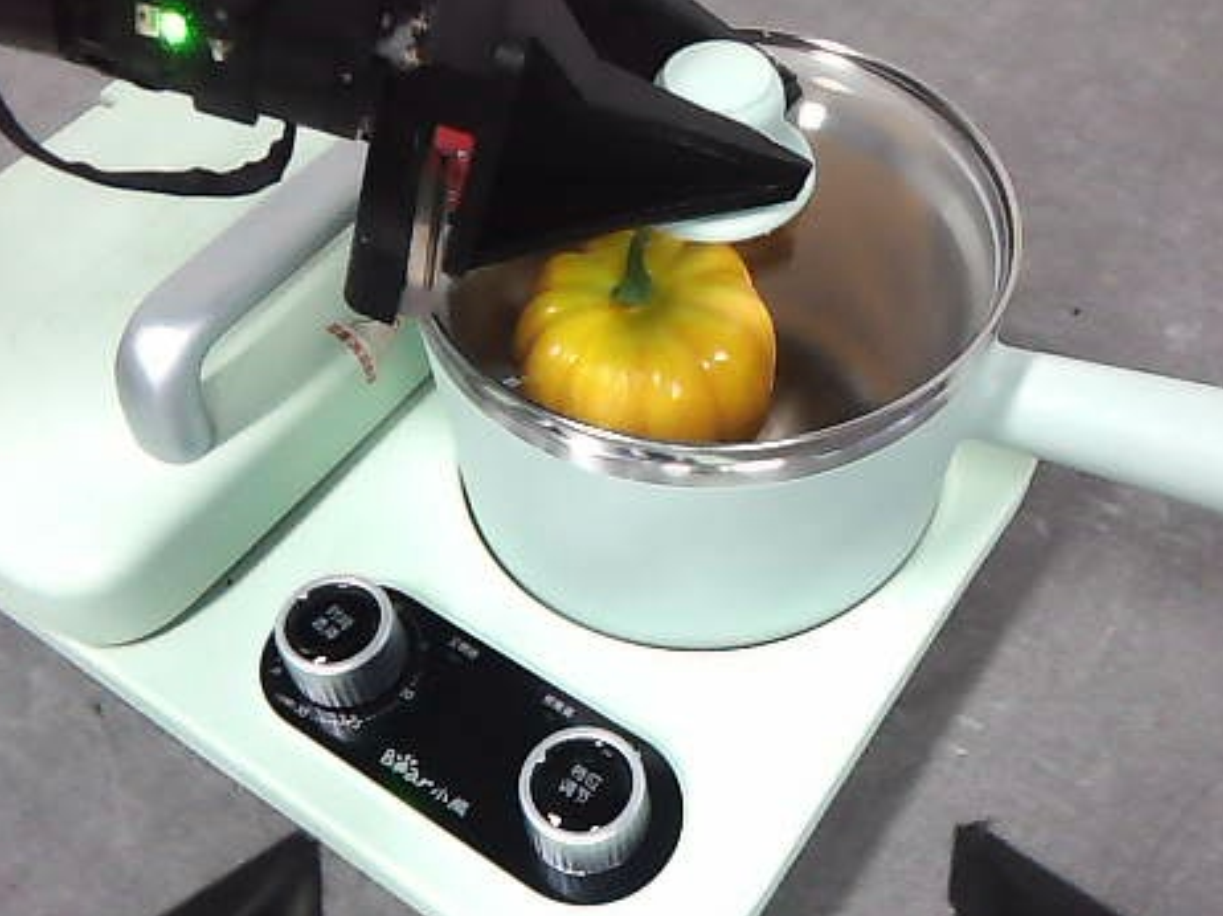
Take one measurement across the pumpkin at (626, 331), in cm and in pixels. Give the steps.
Real span ≈ 7.7 cm
Edges: (524, 312), (776, 360)
Span in the image = sqrt((776 - 524)^2 + (360 - 312)^2) = 257 px
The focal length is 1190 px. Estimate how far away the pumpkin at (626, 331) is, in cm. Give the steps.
Distance = focal length * real span / span in the image = 1190 * 7.7 / 257 = 35.7 cm
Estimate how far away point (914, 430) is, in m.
0.29
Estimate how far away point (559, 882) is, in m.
0.31
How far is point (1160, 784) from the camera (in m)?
0.38
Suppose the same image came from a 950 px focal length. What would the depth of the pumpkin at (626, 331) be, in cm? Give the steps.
Distance = focal length * real span / span in the image = 950 * 7.7 / 257 = 28.5 cm
